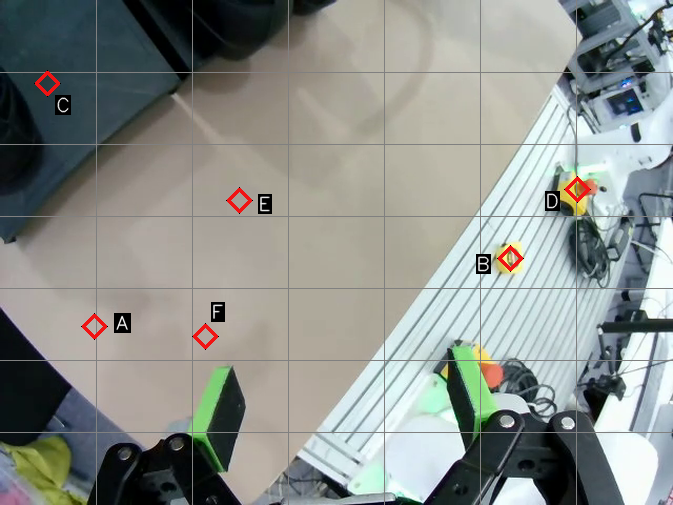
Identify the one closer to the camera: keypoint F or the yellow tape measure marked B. keypoint F
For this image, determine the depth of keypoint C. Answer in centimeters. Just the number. 22.8
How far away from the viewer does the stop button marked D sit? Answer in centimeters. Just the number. 72.9
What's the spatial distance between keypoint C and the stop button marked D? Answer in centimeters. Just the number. 92.6
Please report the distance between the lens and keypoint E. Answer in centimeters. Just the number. 37.7
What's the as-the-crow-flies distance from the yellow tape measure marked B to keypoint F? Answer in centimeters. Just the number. 57.6
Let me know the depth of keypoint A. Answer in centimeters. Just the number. 30.9
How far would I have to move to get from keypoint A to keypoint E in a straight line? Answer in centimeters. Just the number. 19.4
